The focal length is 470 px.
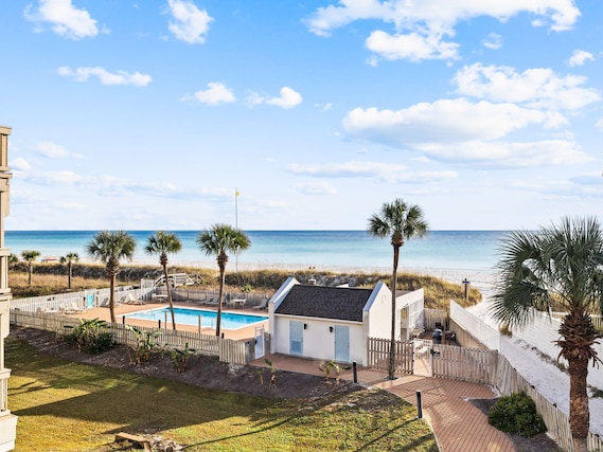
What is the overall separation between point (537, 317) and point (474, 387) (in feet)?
26.6

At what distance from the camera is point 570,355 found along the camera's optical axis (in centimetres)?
1006

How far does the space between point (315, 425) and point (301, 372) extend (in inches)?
181

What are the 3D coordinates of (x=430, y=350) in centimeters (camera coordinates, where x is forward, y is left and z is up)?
(1799, -497, -481)

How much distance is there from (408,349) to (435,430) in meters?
5.35

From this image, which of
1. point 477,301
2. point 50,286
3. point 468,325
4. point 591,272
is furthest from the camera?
point 50,286

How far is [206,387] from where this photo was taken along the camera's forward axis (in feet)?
57.3

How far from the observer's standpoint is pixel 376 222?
17.6 m

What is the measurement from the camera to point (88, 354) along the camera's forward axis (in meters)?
21.6

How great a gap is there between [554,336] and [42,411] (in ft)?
65.9

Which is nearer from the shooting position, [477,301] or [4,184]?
[4,184]

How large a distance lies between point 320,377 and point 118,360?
9299mm

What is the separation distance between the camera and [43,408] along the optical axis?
15.5 meters

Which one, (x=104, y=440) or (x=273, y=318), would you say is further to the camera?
(x=273, y=318)

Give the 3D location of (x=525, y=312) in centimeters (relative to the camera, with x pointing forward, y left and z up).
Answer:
(1051, -503, -196)

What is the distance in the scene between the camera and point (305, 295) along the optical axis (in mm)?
21233

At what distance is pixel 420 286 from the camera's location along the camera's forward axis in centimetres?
3755

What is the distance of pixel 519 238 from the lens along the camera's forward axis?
10773mm

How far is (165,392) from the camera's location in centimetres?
1708

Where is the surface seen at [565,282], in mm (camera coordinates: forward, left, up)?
(9870, -5577, -1190)

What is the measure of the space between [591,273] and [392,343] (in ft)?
30.5

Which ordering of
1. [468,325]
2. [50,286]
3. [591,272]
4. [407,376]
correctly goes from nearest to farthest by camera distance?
1. [591,272]
2. [407,376]
3. [468,325]
4. [50,286]
